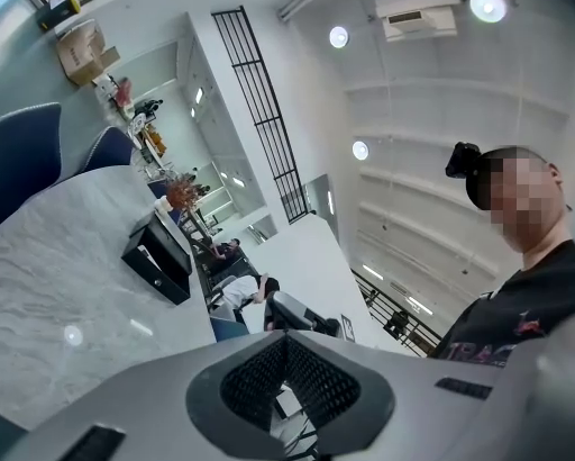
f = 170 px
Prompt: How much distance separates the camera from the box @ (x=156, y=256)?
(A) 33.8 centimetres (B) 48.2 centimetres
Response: B

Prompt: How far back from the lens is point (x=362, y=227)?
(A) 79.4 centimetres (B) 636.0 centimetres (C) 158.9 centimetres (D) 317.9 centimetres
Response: B

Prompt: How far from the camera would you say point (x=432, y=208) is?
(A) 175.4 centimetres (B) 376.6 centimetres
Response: B

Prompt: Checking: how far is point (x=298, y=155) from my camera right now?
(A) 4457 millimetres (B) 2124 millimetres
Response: A

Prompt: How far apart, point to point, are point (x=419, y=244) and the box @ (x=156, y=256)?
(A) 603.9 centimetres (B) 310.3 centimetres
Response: A

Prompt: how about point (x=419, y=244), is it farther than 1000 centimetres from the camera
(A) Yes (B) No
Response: B

